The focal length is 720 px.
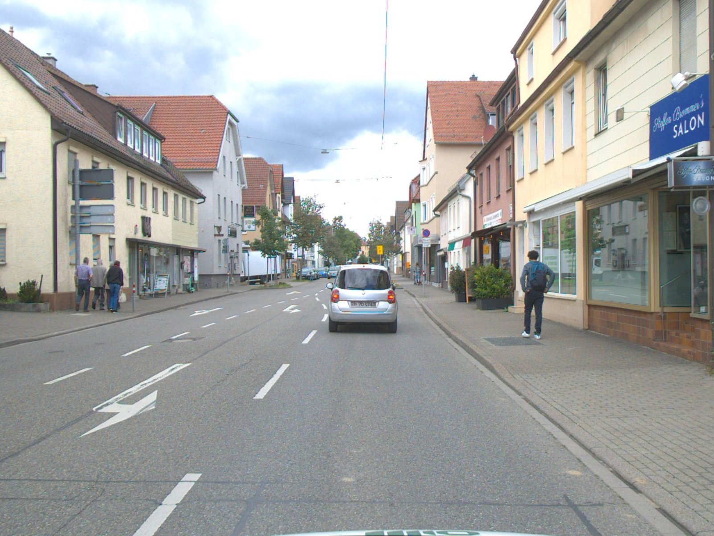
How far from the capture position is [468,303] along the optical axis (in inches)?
1137

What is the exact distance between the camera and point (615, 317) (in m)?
14.1

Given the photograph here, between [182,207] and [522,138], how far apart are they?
25167 mm

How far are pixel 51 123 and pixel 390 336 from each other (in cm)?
1470

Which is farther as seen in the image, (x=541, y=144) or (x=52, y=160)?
(x=52, y=160)

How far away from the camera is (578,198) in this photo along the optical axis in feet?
46.3

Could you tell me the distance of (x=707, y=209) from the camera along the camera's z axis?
959 cm

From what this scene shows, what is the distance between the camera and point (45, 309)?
930 inches

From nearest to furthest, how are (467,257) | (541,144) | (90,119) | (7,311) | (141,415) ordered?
(141,415) → (541,144) → (7,311) → (90,119) → (467,257)

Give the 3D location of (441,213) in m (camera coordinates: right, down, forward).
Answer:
(5.70, -3.49, 48.61)

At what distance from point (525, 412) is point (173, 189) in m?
34.9

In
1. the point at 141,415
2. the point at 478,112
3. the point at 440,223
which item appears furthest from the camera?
the point at 478,112

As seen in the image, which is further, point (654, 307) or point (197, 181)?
point (197, 181)

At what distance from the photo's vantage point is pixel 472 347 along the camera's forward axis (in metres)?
13.5

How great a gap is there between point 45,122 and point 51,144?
68 centimetres

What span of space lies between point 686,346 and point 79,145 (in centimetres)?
2245

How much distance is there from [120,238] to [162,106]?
2727cm

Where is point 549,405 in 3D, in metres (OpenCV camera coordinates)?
(2.16, 1.47, 8.03)

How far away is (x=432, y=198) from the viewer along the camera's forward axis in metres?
56.0

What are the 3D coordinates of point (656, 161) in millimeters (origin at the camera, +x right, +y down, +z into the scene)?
(4232, -1433, 10026)

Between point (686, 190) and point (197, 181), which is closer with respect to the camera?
point (686, 190)

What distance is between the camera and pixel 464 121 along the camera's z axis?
175 ft

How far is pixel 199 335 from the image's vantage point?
16.7 m
